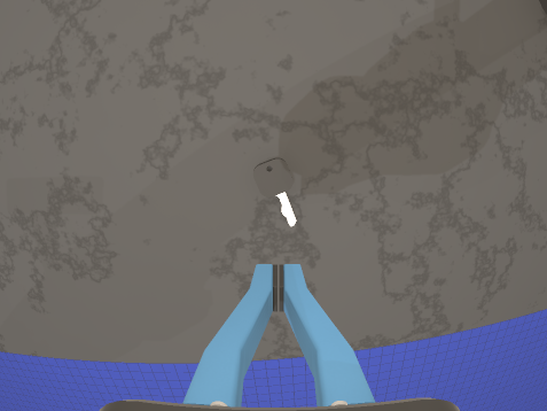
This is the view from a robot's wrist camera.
The point at (271, 10) is how far from the camera? I need it in inches. Number only.
8.5
Work out how far the key at (275, 184) is from the camera's viewpoint. I need it in inches. Number only.
10.0
How far is the point at (26, 304) from where the picture was taken? I need it in inches. Number only.
11.4
Checking: how far is the point at (411, 30) from the key at (275, 184)? I need it in inches. Number only.
5.7
how far away is the point at (411, 30) from the camera in this shot
I need it in inches. Number only.
8.7
Can you tell how far the point at (134, 231) is from the camera? I need it in inches. Number only.
10.5
What's the range from the camera to the point at (2, 0)? I need it in inches. Number only.
7.7
From the camera, how far is the point at (179, 181)? I need it in inches. Number only.
10.0
